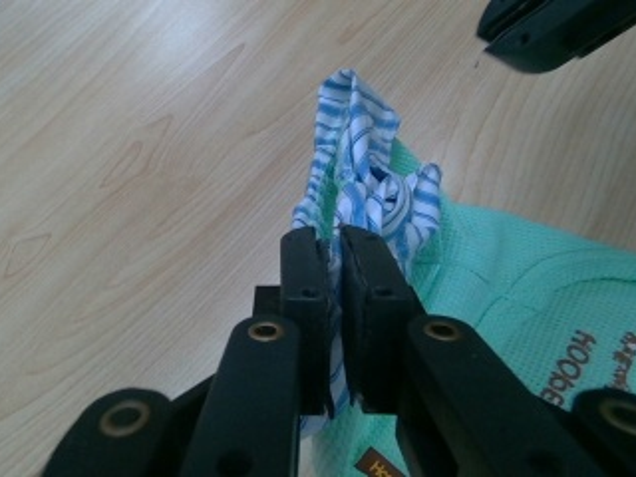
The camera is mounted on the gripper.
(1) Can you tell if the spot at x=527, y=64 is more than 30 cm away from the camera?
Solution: No.
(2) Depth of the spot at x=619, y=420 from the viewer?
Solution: 5.8 cm.
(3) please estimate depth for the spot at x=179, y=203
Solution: 23.4 cm.
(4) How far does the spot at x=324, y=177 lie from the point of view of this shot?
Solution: 14.7 cm.
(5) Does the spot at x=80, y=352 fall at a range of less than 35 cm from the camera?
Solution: Yes.
